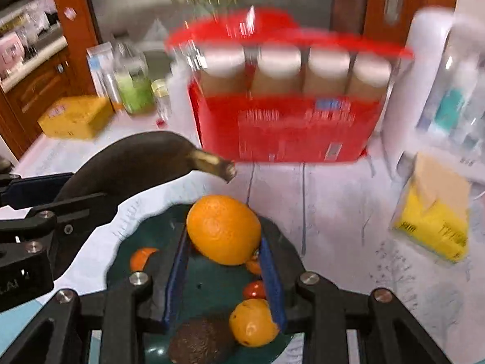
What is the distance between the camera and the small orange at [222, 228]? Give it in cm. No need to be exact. 11 centimetres.
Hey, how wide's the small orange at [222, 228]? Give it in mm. 37 millimetres.
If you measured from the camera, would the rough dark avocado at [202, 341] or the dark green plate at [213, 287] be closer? The rough dark avocado.
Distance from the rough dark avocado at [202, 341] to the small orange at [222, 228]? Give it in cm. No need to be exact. 16 centimetres.
